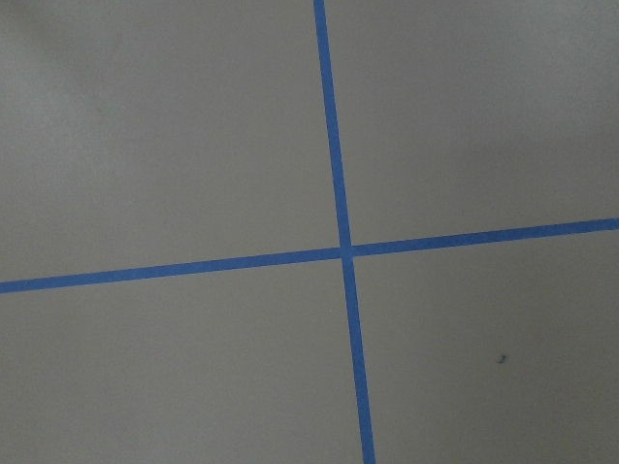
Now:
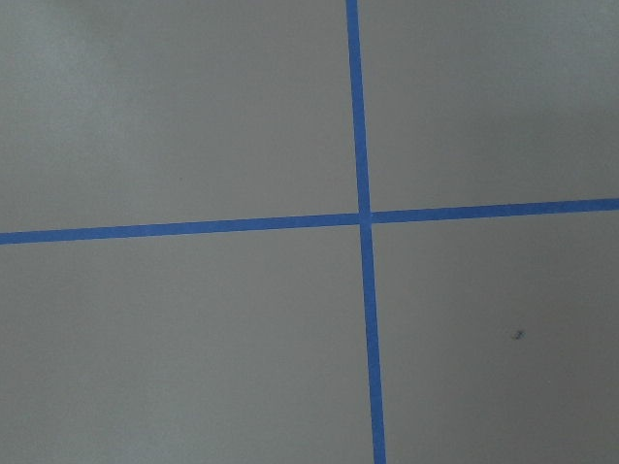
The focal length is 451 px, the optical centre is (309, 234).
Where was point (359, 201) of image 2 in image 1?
[340, 236]
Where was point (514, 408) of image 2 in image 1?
[504, 433]
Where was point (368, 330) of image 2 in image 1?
[355, 362]
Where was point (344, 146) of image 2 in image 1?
[323, 182]
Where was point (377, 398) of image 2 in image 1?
[368, 430]
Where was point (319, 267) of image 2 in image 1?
[304, 302]
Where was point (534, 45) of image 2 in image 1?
[498, 78]
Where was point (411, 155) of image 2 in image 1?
[388, 189]
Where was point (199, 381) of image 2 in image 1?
[190, 423]
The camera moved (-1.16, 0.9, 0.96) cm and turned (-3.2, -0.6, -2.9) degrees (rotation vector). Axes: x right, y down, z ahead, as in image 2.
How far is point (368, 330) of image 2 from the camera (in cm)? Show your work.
In image 1: (355, 362)
Lens distortion: small
With the camera's turn undone = (355, 362) rotated by (3.2, 0.6, 2.9) degrees = (353, 338)
Shift in x = 353 - 368 = -15 px
Pixels from centre = 353 - 309 = 44 px
Depth = (focal length * move right - pixels from centre * move ahead) / shift = (451 * (-1.16) - 44 * 0.96) / (-15) = (-523.16 - 42.24) / (-15) = -565.4 / (-15) = 37.7 cm
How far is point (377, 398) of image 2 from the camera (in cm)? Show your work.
In image 1: (368, 430)
Lens distortion: small
With the camera's turn undone = (368, 430) rotated by (3.2, 0.6, 2.9) degrees = (362, 404)
Shift in x = 362 - 377 = -15 px
Pixels from centre = 362 - 309 = 53 px
Depth = (focal length * move right - pixels from centre * move ahead) / shift = (451 * (-1.16) - 53 * 0.96) / (-15) = (-523.16 - 50.88) / (-15) = -574.04 / (-15) = 38.3 cm
